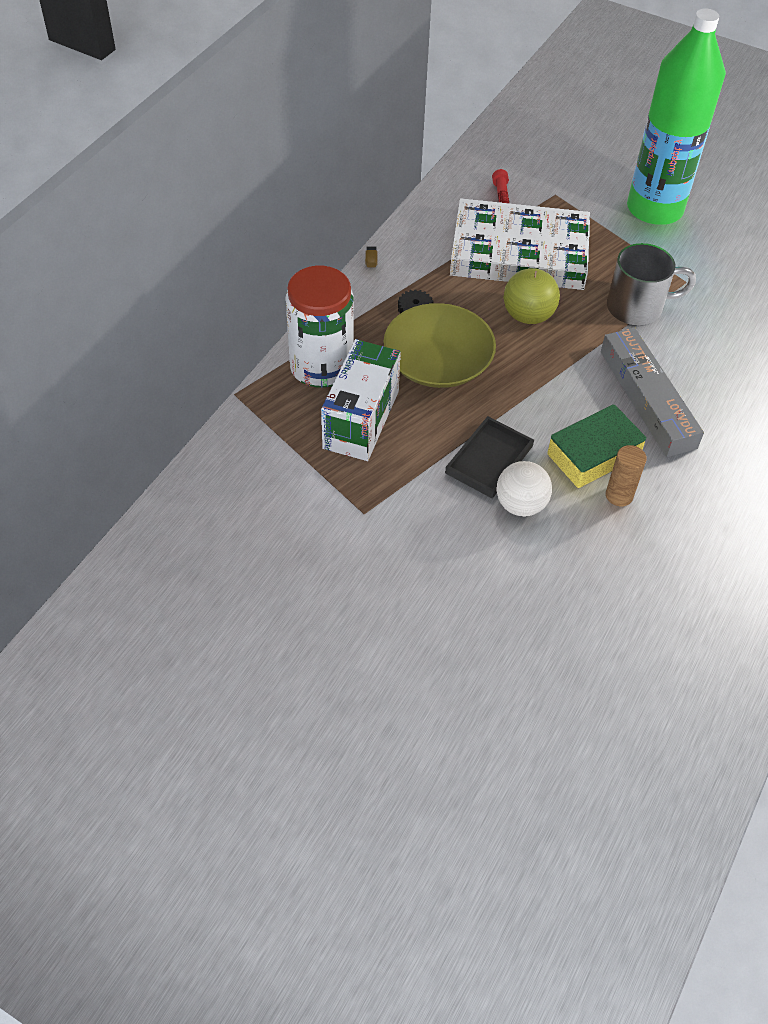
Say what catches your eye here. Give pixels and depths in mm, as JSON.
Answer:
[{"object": "book", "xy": [520, 242], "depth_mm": 1618}]

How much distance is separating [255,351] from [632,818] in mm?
1361

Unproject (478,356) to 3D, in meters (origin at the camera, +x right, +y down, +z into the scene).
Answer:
(0.127, -0.209, 1.510)

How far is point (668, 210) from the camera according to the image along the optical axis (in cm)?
167.9

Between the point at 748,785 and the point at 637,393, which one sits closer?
the point at 748,785

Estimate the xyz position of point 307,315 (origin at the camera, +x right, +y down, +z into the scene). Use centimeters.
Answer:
(-9.4, -24.2, 138.5)

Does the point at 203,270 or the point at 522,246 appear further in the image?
the point at 203,270

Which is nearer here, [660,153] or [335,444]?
[335,444]

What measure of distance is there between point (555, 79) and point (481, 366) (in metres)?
0.71

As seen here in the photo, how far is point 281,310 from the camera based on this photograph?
2270 mm

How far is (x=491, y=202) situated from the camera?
1668mm

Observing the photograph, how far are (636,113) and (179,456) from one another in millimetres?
1001

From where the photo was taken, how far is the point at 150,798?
3.797 ft

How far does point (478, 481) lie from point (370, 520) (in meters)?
0.15

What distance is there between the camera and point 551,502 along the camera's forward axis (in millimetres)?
1390

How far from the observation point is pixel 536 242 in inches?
63.72

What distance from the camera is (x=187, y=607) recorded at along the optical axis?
4.236 ft

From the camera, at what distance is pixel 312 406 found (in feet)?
4.82
